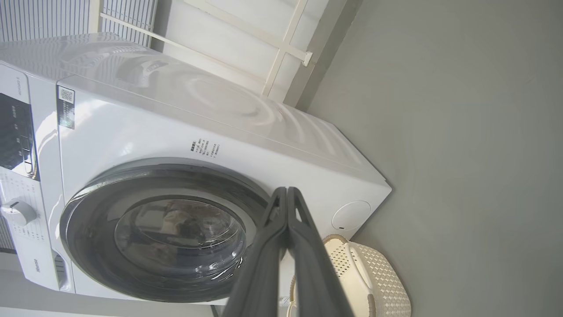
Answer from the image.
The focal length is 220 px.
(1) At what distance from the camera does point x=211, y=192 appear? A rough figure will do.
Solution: 431 mm.
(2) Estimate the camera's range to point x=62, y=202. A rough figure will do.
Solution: 426 mm.
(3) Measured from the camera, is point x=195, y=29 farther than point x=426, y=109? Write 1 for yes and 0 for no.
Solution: 1
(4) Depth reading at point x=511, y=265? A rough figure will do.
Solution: 327 mm.
